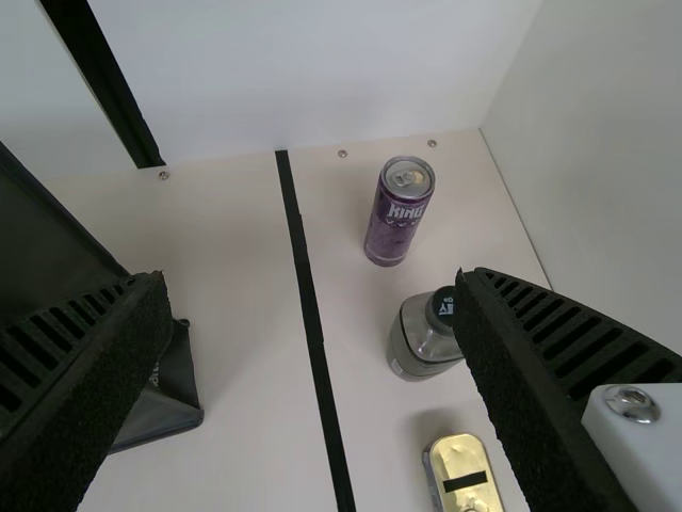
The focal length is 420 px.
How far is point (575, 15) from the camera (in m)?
0.430
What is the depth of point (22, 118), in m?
0.483
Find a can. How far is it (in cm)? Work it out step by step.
Position in the image: (400, 211)
Edges: (373, 206), (421, 217)
Apparent size = sqrt((421 - 373)^2 + (217 - 206)^2) = 49 px
True size ≈ 5.3 cm
Depth = focal length * true size / apparent size = 420 * 5.3 / 49 = 45.4 cm
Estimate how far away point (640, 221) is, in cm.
39.2
